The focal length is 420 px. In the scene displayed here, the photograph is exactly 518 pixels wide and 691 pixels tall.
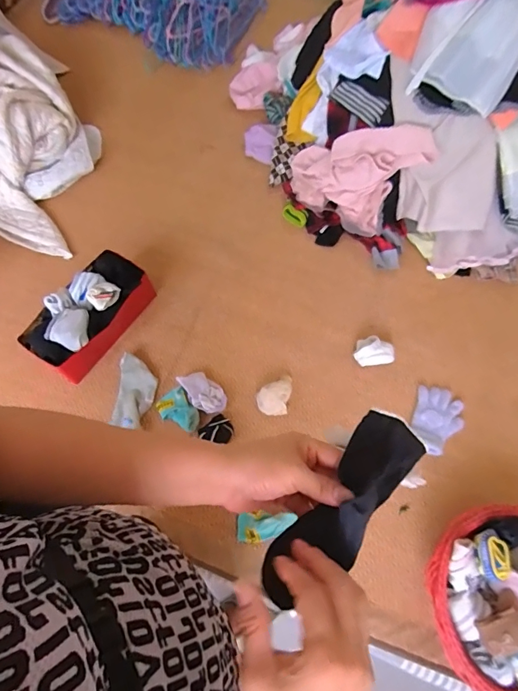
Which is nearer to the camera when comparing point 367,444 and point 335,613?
point 335,613

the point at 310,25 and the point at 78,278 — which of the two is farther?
the point at 310,25

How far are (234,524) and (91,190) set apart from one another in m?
0.959

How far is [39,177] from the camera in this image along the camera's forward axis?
109.7cm

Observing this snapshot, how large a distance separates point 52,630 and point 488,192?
3.522 feet

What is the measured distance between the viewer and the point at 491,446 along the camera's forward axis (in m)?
0.859

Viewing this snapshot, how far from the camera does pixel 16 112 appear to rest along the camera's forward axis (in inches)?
41.46

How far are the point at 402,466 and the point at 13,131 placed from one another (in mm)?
1219

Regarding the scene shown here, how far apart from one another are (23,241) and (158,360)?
0.498m

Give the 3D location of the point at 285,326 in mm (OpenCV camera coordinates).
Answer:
(63, -46, 998)

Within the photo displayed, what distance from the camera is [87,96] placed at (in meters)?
1.300

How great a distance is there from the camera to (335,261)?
104.4 centimetres

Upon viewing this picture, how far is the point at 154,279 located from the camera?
106.5 centimetres

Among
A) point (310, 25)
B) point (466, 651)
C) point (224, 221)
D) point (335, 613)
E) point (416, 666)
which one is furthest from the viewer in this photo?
point (310, 25)

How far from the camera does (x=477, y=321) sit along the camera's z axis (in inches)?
37.41

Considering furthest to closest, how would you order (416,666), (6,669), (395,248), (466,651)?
(395,248)
(416,666)
(466,651)
(6,669)

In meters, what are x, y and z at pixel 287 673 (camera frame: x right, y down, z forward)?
(0.019, 0.213, 0.271)

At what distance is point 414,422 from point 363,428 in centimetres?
51.9

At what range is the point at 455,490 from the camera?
81.8 centimetres

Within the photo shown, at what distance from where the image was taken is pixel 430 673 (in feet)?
2.299

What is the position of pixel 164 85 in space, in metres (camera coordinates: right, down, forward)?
(-0.296, -0.815, 1.305)

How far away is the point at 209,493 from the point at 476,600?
1.787 ft

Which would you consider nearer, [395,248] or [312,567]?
[312,567]
